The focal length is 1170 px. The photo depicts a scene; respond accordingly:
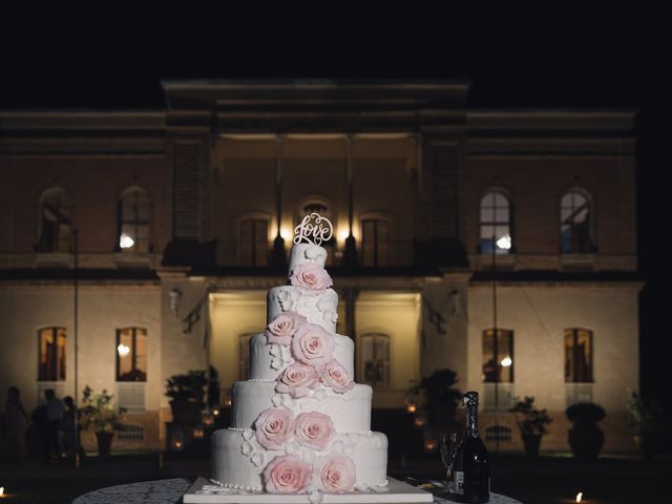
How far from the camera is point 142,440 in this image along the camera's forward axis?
3056 cm

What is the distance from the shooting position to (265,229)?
33438 mm

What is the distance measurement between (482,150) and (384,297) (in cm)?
476

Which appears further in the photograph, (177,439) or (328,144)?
(328,144)

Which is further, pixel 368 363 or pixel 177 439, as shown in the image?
pixel 368 363

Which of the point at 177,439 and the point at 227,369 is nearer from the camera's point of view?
the point at 177,439

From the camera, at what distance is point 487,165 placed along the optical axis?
3173cm

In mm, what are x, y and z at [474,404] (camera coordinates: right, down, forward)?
(1437, 1590, 12227)

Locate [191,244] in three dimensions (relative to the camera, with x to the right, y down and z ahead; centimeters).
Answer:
(-374, -20, 3041)

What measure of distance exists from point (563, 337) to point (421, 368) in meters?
4.01

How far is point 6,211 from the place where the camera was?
3156 cm

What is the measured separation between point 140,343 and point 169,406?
2460 mm

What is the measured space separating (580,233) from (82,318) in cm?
1353

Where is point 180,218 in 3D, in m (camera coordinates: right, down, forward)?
(-4.05, -0.86, 30.53)

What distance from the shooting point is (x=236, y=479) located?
11.9m

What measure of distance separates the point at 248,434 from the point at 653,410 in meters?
18.7

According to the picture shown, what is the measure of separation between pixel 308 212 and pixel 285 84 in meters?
4.50

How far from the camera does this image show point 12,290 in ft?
102

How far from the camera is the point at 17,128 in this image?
31.7m

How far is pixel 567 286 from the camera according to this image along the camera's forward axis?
3116 centimetres

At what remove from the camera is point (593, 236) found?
31594 mm
